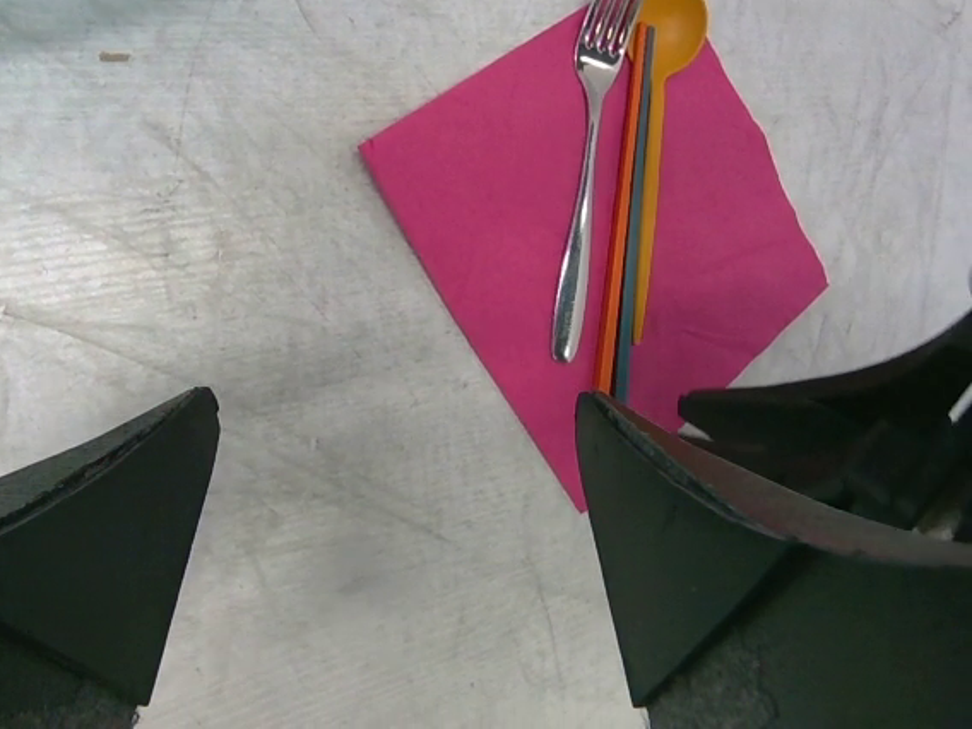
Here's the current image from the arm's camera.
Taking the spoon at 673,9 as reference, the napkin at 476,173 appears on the left side in the photo.
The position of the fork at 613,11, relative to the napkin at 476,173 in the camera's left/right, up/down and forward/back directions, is 68 millimeters right, 84 millimeters up and 20 millimeters forward.
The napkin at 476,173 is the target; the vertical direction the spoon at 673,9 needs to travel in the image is down.
